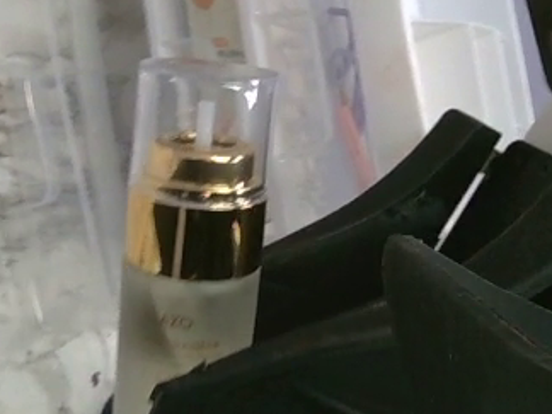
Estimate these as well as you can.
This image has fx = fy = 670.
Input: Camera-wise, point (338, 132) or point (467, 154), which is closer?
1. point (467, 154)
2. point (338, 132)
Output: 1.
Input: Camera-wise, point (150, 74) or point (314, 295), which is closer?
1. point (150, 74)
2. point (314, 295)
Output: 1.
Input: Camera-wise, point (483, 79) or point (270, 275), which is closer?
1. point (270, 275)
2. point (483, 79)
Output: 1.
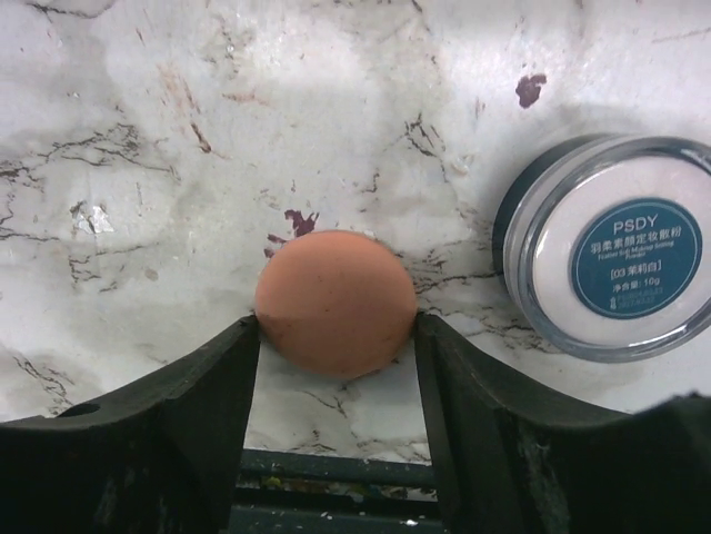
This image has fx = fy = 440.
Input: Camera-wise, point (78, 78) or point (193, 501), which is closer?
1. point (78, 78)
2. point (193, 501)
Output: 2.
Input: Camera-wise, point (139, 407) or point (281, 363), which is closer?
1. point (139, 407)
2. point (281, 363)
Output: 1.
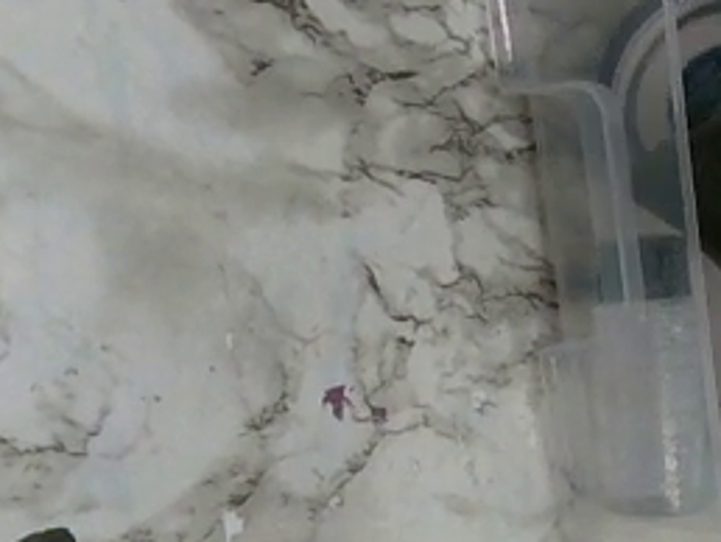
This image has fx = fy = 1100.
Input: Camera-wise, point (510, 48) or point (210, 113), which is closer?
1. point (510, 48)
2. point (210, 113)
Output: 2.
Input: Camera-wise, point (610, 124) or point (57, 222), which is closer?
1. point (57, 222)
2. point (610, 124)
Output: 1.
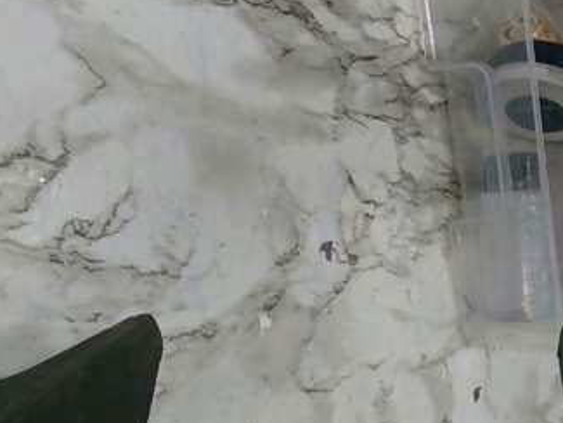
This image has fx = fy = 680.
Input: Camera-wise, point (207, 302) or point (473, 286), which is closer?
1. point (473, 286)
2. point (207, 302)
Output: 2.
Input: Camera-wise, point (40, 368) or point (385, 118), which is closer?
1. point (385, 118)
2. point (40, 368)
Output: 2.
